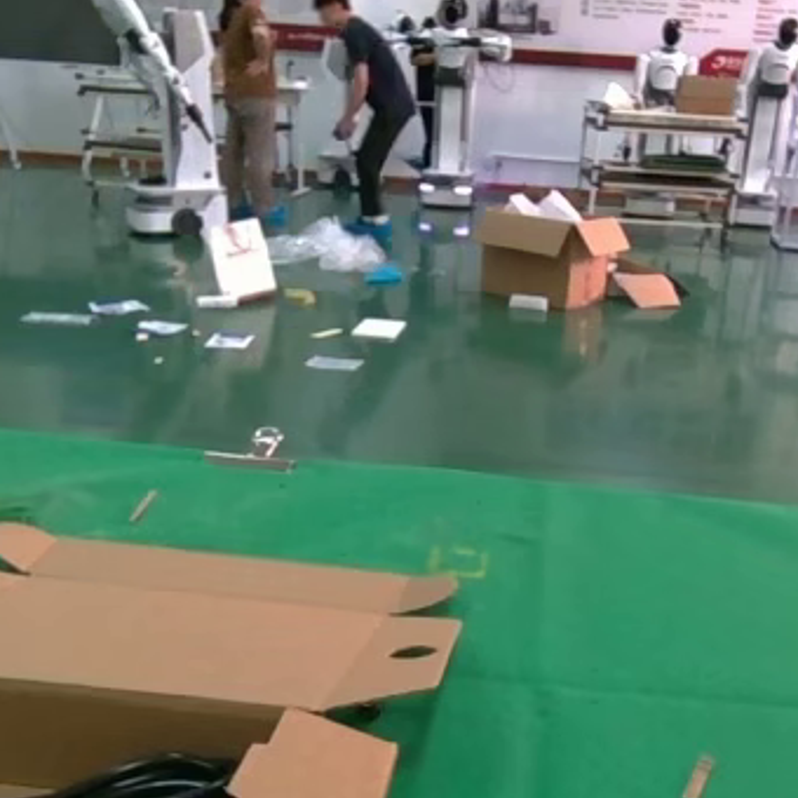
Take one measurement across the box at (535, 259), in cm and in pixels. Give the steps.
Actual size ≈ 56.8 cm
Endpoints: (482, 255), (606, 265)
Size in the image = √((606 − 482)² + (265 − 255)²) = 124 px
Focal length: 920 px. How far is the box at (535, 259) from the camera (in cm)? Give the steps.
Distance = focal length × actual size ÷ size in the image = 920 × 56.8 ÷ 124 = 421.4 cm
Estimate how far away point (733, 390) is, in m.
3.31
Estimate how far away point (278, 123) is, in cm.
531.9
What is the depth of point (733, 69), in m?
5.26
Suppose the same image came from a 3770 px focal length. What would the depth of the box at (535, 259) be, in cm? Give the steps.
Distance = focal length × actual size ÷ size in the image = 3770 × 56.8 ÷ 124 = 1726.9 cm
